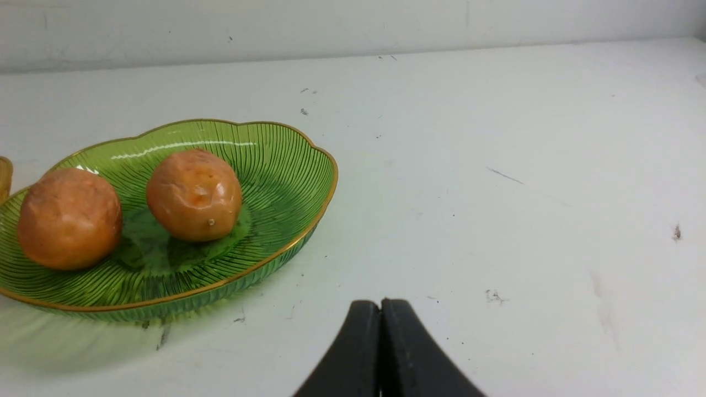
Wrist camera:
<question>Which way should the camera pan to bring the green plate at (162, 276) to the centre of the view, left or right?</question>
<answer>Left.</answer>
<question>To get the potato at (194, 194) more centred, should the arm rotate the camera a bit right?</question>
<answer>No.</answer>
